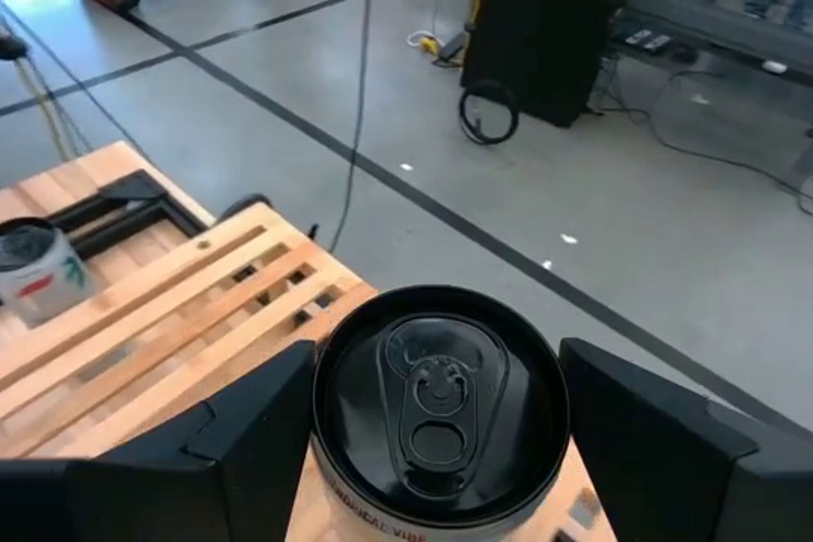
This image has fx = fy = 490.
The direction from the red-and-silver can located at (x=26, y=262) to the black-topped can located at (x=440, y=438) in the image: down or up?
Down
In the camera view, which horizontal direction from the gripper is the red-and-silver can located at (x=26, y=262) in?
Left
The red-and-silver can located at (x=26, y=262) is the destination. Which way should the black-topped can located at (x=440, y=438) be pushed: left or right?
Left
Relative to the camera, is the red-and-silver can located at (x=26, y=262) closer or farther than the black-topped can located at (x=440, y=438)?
Farther
